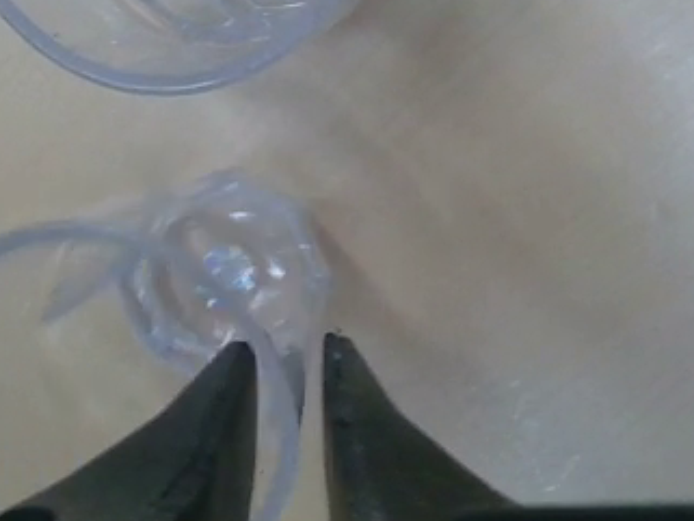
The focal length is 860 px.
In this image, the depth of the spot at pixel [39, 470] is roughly 23 centimetres.
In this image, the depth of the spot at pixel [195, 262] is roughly 20 centimetres.
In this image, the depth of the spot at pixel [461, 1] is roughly 17 centimetres.
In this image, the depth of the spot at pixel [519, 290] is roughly 19 centimetres.
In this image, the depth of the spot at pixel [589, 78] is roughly 17 centimetres.
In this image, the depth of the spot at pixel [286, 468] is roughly 21 centimetres.
